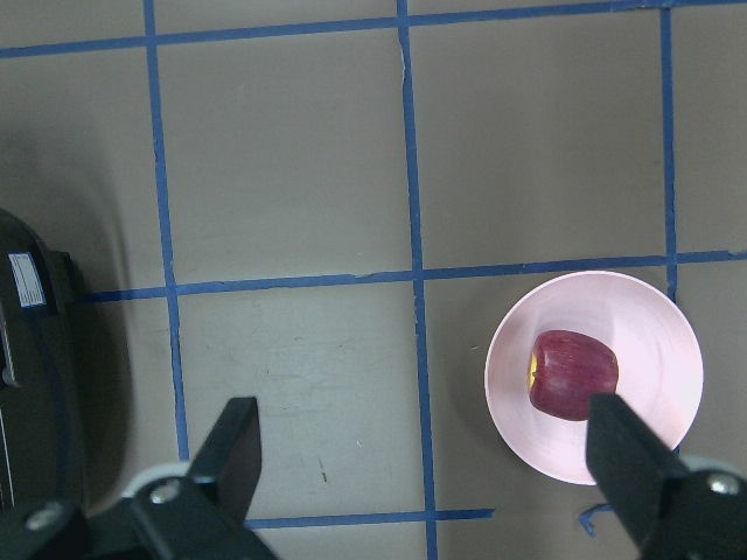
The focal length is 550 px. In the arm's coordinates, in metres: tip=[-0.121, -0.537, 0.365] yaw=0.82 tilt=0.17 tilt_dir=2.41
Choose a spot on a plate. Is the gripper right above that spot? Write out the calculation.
Plate: at (654, 328)
Going straight down, the gripper lands at: (405, 305)
Gap right in the picture ≈ 0.232 m
Gap up in the picture ≈ -0.024 m
Picture right, in the arm's axes = (cos(yaw), sin(yaw)) = (cos(0.82), sin(0.82)) = (0.682, 0.731)
Picture up, in the arm's axes = (-sin(yaw), cos(yaw)) = (-0.731, 0.682)
Move = gap right × picture right + gap up × picture up = 0.232 × (0.682, 0.731) + (-0.024) × (-0.731, 0.682) = (0.176, 0.153) m
Target = tip + move = (-0.121, -0.537) + (0.176, 0.153) = (0.055, -0.384) m
Length of the move = √(0.176² + 0.153²) = 0.233 m
Lined up (within 0.02 m)? 0.233 ≥ 0.02, so no
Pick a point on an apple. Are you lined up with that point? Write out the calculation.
Apple: at (572, 373)
Going straight down, the gripper lands at: (405, 305)
Gap right in the picture ≈ 0.135 m
Gap up in the picture ≈ -0.052 m
Picture right, in the arm's axes = (cos(yaw), sin(yaw)) = (cos(0.82), sin(0.82)) = (0.682, 0.731)
Picture up, in the arm's axes = (-sin(yaw), cos(yaw)) = (-0.731, 0.682)
Move = gap right × picture right + gap up × picture up = 0.135 × (0.682, 0.731) + (-0.052) × (-0.731, 0.682) = (0.130, 0.063) m
Target = tip + move = (-0.121, -0.537) + (0.130, 0.063) = (0.009, -0.474) m
Length of the move = √(0.130² + 0.063²) = 0.144 m
Lined up (within 0.02 m)? 0.144 ≥ 0.02, so no
